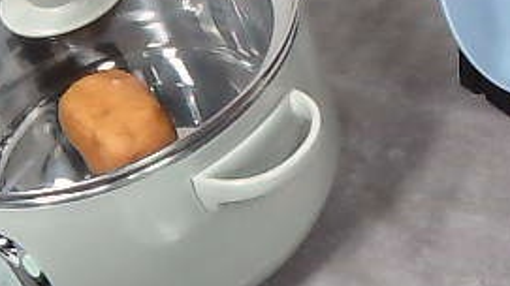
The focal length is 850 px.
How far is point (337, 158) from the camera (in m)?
0.555
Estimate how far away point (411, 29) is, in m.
0.615
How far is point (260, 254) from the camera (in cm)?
45.9
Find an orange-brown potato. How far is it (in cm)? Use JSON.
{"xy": [111, 117], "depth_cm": 47.9}
